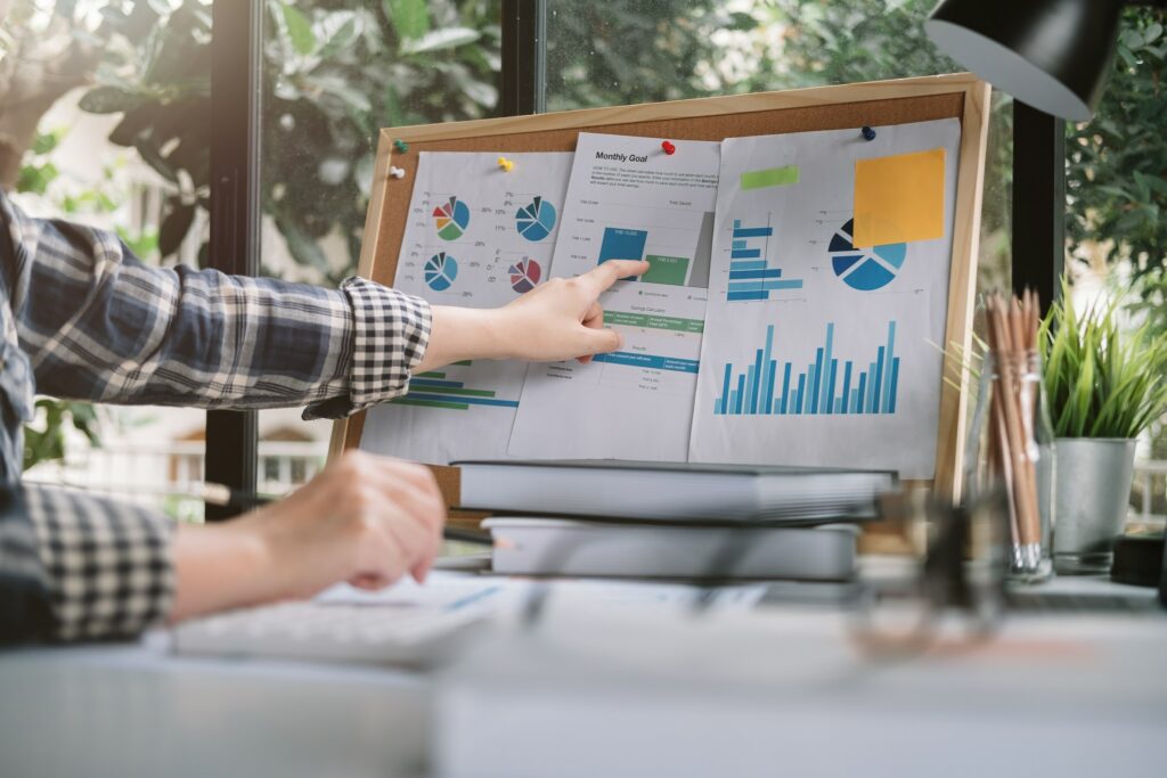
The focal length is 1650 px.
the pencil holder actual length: 6 inches
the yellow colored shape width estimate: 3 inches
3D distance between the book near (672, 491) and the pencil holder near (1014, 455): 8 inches
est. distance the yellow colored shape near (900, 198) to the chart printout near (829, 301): 4 inches
